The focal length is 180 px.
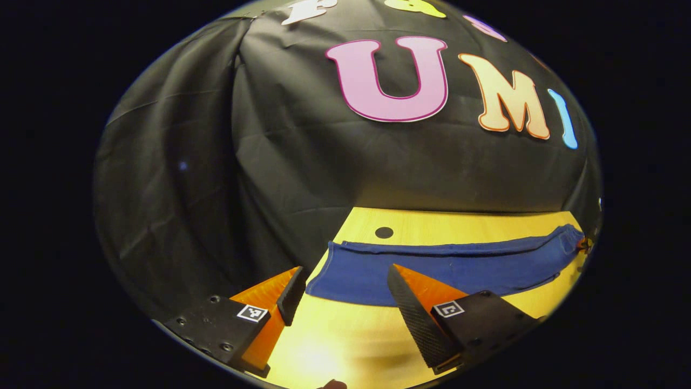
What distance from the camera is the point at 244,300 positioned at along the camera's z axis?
0.071 meters

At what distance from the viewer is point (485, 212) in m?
0.491
